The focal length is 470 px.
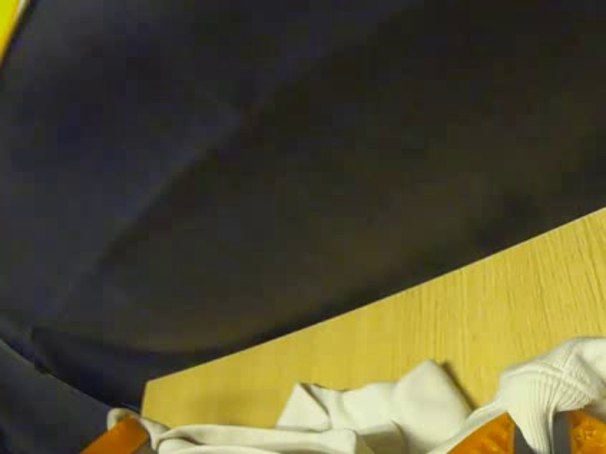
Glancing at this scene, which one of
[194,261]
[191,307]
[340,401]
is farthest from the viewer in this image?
[191,307]

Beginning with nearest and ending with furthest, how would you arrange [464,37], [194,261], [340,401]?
[464,37], [340,401], [194,261]

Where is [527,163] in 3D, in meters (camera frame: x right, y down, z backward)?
(0.127, -0.042, -0.239)

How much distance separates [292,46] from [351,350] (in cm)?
25.6

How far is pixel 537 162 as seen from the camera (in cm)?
23.6

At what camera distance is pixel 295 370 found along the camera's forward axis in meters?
0.402

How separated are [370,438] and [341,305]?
0.491ft

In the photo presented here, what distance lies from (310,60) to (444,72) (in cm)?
6.9

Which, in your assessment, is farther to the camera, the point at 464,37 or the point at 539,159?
the point at 539,159

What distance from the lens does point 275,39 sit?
0.707ft

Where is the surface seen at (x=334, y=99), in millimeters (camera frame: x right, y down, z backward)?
(13, -74, -235)

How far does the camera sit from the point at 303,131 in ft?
0.841

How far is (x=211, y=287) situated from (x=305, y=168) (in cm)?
18.0

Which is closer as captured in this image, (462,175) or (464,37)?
(464,37)

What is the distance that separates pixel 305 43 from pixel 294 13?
0.019 metres

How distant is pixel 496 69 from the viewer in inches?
7.82

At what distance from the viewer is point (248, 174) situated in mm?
292

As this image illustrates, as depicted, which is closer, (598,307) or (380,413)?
(598,307)

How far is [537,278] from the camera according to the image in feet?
0.848

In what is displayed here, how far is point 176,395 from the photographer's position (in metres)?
0.586

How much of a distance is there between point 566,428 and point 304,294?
11.43 inches

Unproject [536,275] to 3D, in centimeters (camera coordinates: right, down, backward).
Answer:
(14.5, 3.6, -26.1)

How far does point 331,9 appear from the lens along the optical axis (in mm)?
196
